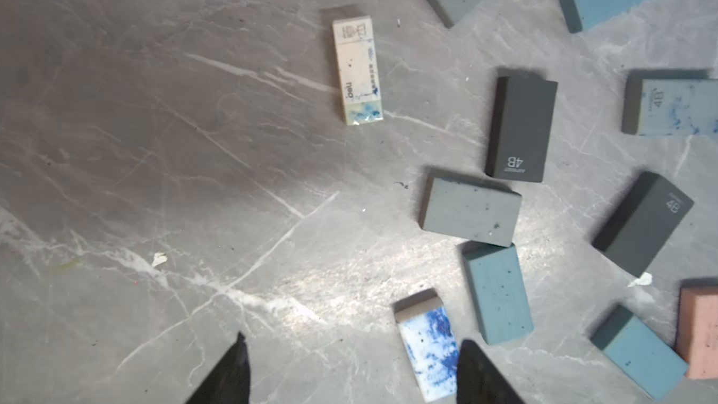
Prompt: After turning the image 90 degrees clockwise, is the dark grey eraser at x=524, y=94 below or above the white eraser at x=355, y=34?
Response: Below

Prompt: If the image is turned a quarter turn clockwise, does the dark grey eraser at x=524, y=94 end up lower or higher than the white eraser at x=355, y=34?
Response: Lower

